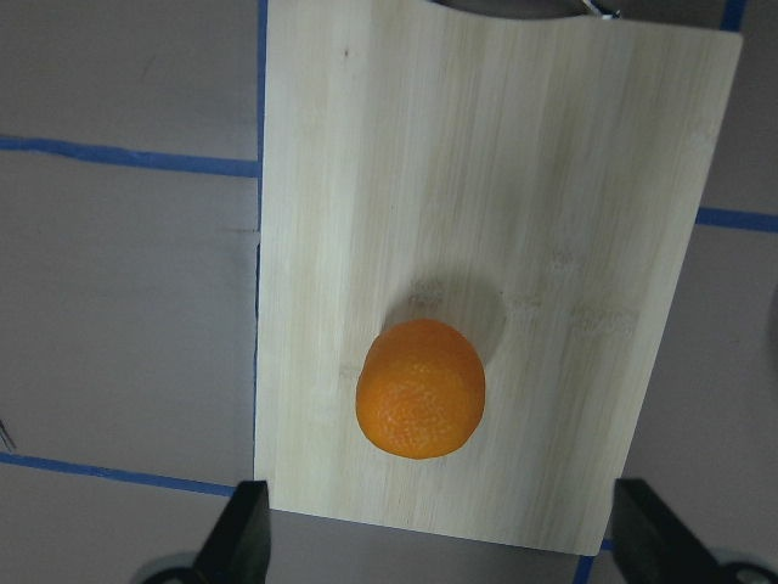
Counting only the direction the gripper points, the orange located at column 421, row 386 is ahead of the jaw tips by 101 mm.
